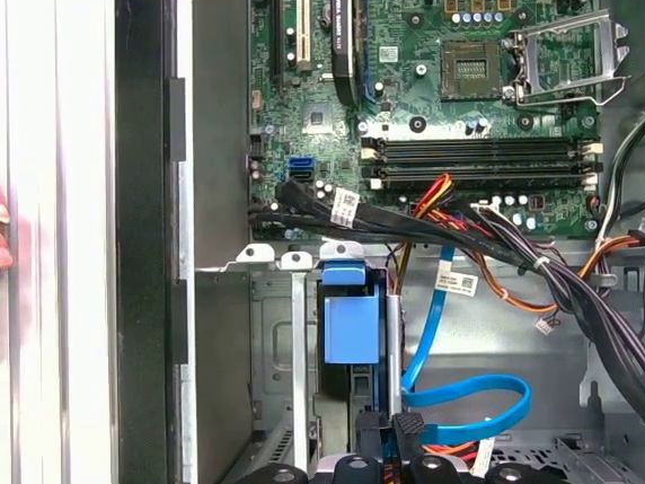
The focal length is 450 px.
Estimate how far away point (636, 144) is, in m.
0.30
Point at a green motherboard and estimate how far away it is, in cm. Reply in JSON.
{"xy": [432, 64], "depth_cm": 31.6}
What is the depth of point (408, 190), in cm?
30.9
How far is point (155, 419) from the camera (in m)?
0.16
